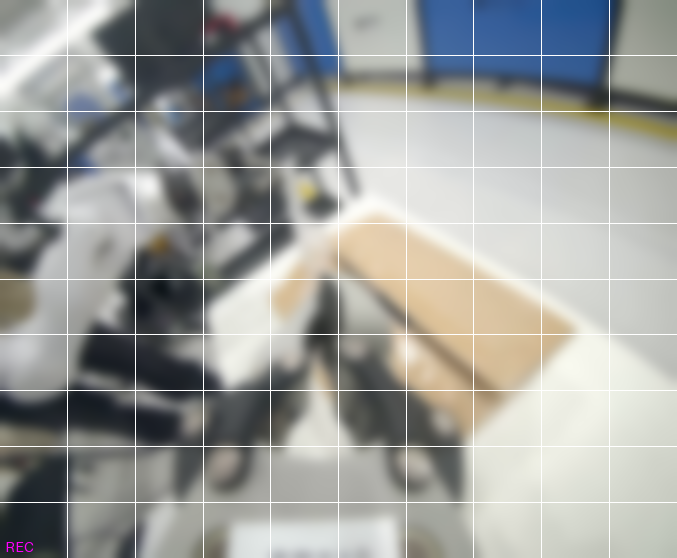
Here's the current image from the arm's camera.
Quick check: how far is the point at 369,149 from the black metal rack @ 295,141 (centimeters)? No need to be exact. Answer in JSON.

{"estimate_cm": 133}

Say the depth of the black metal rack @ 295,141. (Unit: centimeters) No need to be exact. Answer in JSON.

{"estimate_cm": 92}

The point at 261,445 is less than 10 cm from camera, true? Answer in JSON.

{"estimate": true}

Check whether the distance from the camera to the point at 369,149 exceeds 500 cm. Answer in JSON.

{"estimate": false}

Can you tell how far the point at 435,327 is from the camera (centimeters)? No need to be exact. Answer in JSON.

{"estimate_cm": 27}

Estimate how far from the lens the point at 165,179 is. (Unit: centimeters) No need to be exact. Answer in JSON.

{"estimate_cm": 32}

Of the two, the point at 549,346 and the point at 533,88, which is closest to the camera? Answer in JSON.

{"estimate": "point at 549,346"}

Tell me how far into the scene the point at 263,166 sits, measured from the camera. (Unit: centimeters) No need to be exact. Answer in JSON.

{"estimate_cm": 36}

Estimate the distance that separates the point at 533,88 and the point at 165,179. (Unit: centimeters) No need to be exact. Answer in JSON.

{"estimate_cm": 259}

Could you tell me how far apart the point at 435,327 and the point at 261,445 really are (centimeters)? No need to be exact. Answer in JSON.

{"estimate_cm": 24}

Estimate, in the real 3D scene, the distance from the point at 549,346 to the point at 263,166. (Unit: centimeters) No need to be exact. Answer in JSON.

{"estimate_cm": 40}

